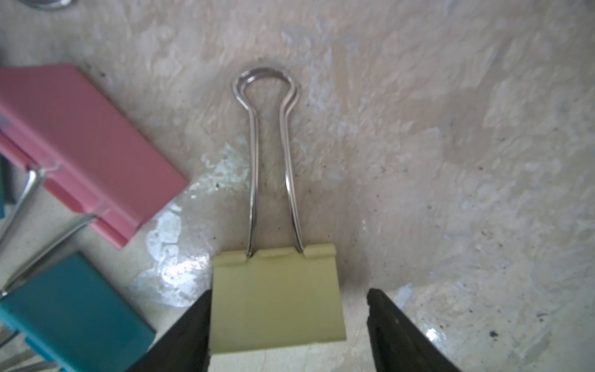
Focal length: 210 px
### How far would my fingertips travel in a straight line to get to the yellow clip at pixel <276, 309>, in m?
0.018 metres, roughly.

